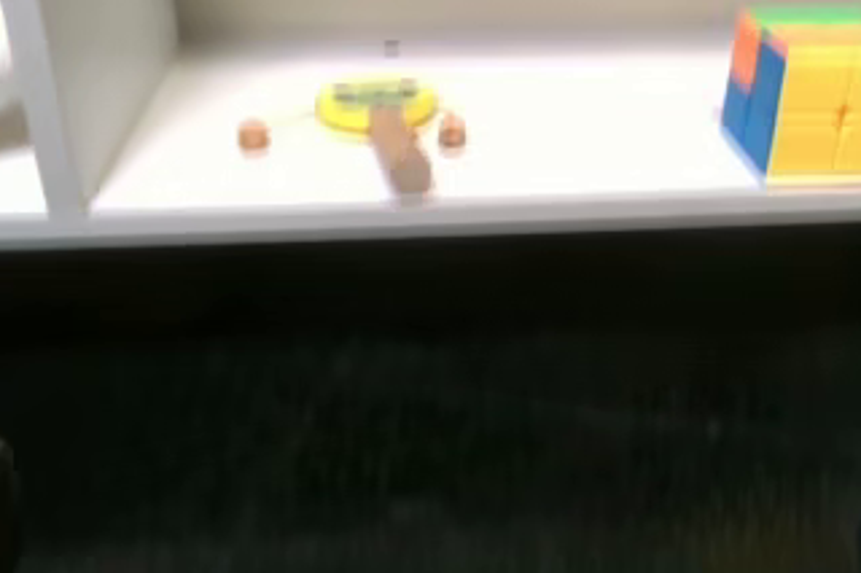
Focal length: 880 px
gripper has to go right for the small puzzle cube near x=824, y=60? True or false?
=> True.
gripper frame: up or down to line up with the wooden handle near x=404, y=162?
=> For pointing at the wooden handle near x=404, y=162, the required vertical shift in the gripper frame is down.
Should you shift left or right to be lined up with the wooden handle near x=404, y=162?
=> Left for the wooden handle near x=404, y=162.
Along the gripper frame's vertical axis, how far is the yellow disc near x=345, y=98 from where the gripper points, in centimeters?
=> The TCP, moving up or down in the gripper's own frame to center on the yellow disc near x=345, y=98, needs to go 6.6 cm down.
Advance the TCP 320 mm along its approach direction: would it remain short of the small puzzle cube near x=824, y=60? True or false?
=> False.
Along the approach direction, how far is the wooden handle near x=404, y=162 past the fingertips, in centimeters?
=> Around 21.2 cm to go.
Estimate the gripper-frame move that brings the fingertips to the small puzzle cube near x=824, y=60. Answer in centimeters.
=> Shift 12.8 cm right, 2.8 cm down and 22.1 cm forward.
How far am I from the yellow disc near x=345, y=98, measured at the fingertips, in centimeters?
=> Around 28.6 cm, I'd say.
